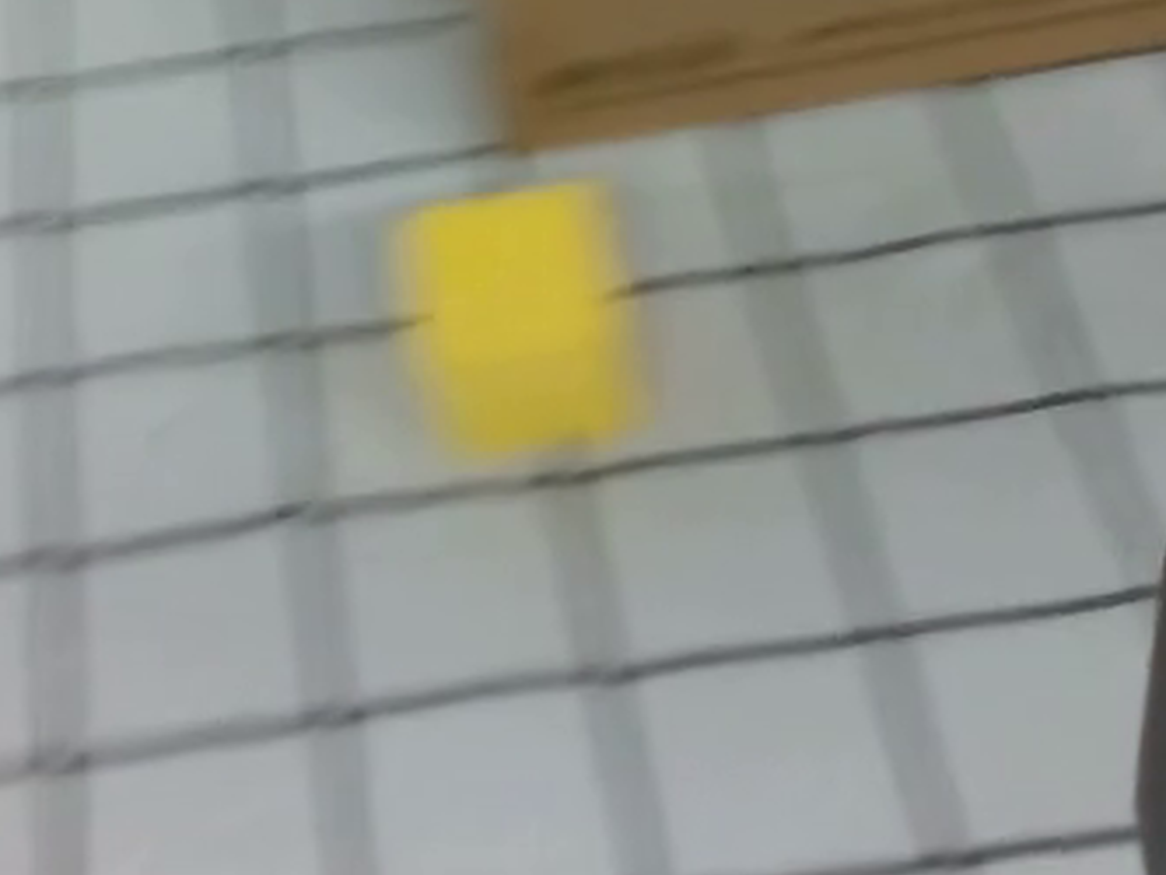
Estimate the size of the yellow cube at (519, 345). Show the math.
True size: about 4.7 cm
Edge pixels: (493, 198), (538, 446)
Apparent size = sqrt((538 - 493)^2 + (446 - 198)^2) = 252 px
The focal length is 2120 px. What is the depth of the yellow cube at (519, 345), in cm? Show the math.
Depth = focal length * true size / apparent size = 2120 * 4.7 / 252 = 39.5 cm
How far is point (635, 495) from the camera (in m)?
0.397
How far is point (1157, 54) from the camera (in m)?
0.452
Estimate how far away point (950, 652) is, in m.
0.371
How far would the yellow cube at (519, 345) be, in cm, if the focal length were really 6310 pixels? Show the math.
Depth = focal length * true size / apparent size = 6310 * 4.7 / 252 = 117.7 cm
